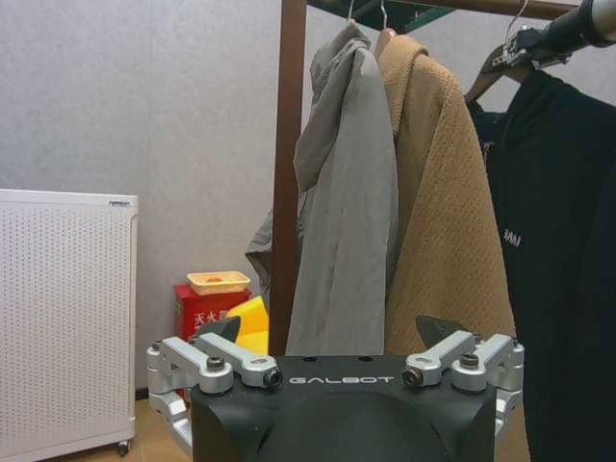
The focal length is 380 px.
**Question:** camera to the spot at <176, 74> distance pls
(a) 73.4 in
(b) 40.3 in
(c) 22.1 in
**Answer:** (a)

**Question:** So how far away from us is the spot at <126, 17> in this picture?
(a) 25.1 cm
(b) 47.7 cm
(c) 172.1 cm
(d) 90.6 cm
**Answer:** (c)

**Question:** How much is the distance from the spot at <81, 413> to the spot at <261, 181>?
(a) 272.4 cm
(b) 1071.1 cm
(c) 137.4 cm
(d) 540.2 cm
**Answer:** (c)

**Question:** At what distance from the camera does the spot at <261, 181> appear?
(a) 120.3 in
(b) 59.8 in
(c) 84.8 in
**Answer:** (c)

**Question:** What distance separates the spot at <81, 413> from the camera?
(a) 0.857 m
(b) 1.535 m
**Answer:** (b)

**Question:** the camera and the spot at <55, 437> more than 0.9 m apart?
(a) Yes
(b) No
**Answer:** (a)

